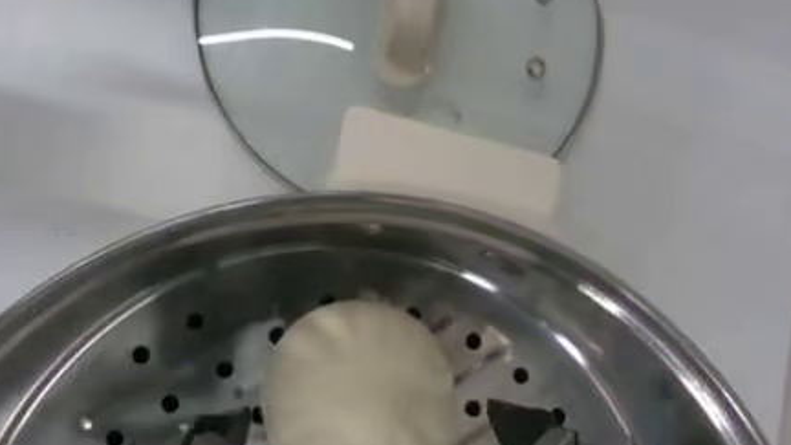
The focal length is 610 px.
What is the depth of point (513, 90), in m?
0.410
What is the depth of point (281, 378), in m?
0.244
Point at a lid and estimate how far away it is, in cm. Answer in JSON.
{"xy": [423, 24], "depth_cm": 36.0}
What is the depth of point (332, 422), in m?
0.233
